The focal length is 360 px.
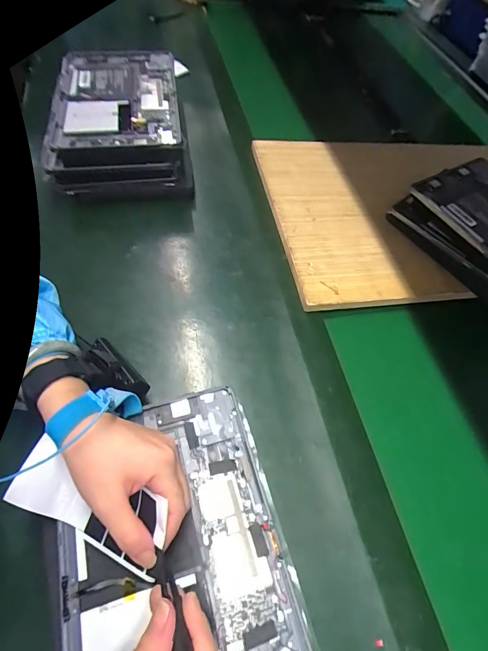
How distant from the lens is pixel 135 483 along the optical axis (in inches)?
9.73

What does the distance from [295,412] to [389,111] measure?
979 millimetres

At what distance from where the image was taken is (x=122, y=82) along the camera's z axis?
559 millimetres

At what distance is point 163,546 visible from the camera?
24.8cm

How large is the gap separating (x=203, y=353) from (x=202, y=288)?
0.315 feet

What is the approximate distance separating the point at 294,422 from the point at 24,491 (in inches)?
9.57

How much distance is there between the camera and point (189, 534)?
0.951ft

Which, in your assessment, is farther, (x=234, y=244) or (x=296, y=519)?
(x=234, y=244)

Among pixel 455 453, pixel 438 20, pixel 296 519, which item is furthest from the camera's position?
pixel 438 20

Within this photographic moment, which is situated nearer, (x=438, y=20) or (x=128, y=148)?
(x=128, y=148)

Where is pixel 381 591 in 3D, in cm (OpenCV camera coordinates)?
(11.4, 22.1, 29.6)

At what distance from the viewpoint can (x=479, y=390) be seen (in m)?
0.513

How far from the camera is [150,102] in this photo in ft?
1.755

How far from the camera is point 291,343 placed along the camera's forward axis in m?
0.418

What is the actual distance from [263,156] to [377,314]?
322 mm

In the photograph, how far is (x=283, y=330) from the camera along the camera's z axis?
0.427 metres

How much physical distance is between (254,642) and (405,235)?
491 mm

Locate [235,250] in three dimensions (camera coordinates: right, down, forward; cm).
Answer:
(-1.2, -10.4, 49.7)

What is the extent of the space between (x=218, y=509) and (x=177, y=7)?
1348 millimetres

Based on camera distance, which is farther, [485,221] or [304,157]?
[304,157]

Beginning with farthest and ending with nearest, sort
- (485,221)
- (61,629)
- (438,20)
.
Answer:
(438,20) → (485,221) → (61,629)

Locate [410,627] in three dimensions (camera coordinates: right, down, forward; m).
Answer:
(0.133, 0.241, 0.283)

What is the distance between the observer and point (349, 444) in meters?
0.359
